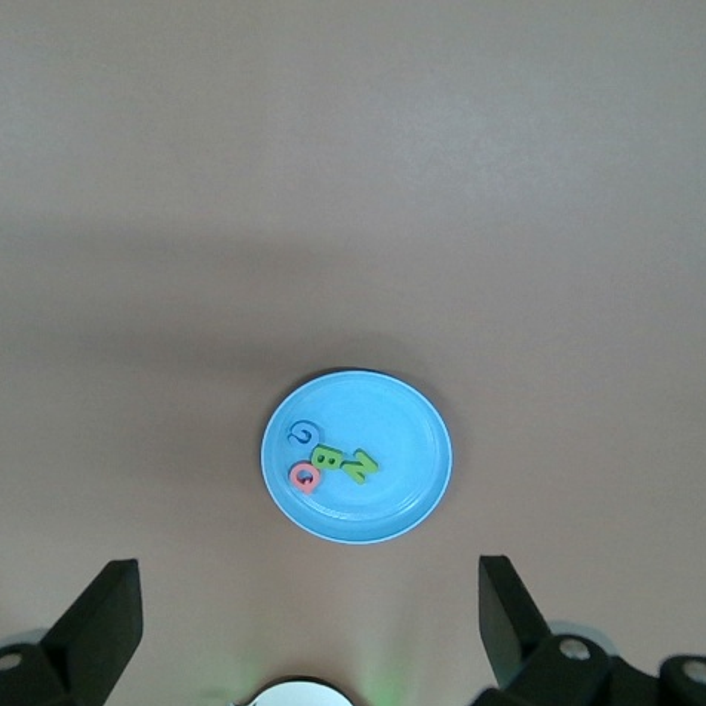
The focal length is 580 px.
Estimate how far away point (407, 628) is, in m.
0.68
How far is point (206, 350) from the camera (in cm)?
59.2
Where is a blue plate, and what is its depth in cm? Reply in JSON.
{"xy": [355, 445], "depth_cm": 61.2}
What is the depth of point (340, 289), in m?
0.57
